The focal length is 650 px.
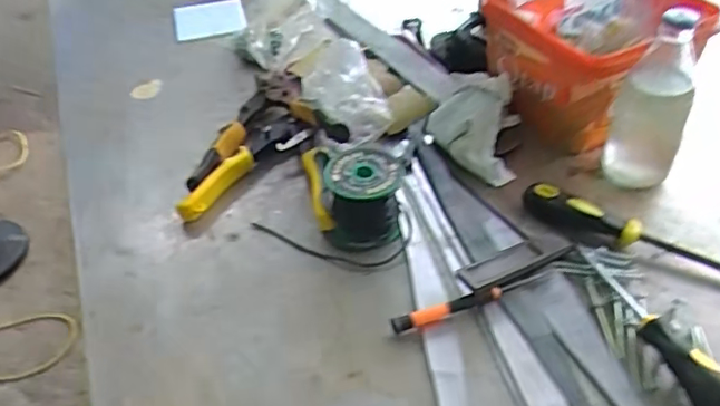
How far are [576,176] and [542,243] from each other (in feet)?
0.387

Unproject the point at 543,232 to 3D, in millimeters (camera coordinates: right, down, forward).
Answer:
(169, 27, 600)

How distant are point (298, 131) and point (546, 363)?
35.6 cm

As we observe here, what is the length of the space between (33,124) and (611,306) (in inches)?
78.92

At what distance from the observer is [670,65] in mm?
575

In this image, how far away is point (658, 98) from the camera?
0.594 metres

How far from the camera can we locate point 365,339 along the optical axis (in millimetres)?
536

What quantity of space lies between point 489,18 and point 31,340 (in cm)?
129.7

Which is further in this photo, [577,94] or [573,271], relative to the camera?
[577,94]

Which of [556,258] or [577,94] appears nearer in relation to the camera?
[556,258]

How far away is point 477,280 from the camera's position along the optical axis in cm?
55.2

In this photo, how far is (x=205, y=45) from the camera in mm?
948

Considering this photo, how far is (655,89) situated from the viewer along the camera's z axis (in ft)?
1.921

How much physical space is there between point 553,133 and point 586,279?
0.627 feet

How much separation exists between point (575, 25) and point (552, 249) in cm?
27.4

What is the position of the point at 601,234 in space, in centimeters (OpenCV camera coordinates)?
(22.0, 2.9, 59.4)

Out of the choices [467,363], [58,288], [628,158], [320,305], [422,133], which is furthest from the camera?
[58,288]

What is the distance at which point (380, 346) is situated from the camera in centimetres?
53.1

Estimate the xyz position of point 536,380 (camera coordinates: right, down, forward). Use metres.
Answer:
(0.135, 0.136, 0.498)

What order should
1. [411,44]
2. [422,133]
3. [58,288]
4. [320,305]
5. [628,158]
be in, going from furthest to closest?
[58,288], [411,44], [422,133], [628,158], [320,305]

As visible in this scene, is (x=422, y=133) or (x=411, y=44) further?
(x=411, y=44)

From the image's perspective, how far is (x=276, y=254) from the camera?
0.615 metres

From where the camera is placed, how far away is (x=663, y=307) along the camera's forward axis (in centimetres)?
54.0
